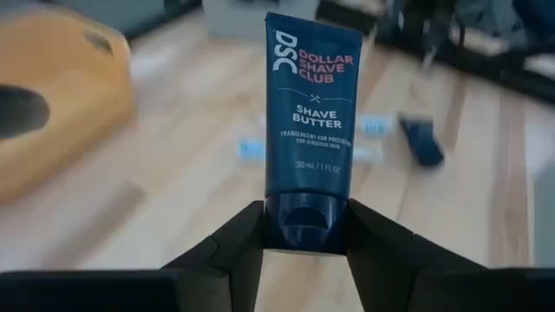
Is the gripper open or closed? Closed on an object
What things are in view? A navy shave butter tube held by black gripper fingers, with a blurry yellow-orange object, some light blue items and a small dark blue item on a wooden surface behind it.
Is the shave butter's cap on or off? On
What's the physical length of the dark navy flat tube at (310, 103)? 77 mm.
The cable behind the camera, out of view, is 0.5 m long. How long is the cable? 0.5 m
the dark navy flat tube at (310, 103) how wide 31 mm.
